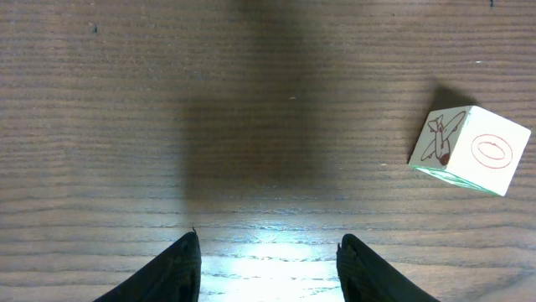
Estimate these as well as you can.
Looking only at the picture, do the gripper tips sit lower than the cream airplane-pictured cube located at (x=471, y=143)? yes
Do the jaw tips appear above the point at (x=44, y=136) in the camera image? no
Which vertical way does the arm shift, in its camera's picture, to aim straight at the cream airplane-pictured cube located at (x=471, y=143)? up
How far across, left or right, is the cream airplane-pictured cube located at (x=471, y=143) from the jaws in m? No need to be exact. 0.08 meters to the right
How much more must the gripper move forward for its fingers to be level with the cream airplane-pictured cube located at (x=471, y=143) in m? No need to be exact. 0.03 meters
